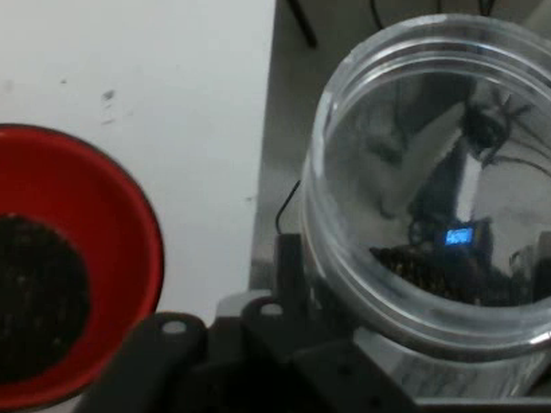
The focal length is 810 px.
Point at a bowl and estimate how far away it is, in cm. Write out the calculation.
Position in the image: (135, 222)
Edges: (14, 125), (14, 410)
Apparent span = 410 - 125 = 285 px
Real span ~ 15.1 cm
Distance from the camera = focal length * real span / apparent span = 810 * 15.1 / 285 = 42.9 cm
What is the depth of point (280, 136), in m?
1.209
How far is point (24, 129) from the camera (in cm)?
44.4
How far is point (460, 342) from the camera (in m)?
0.151
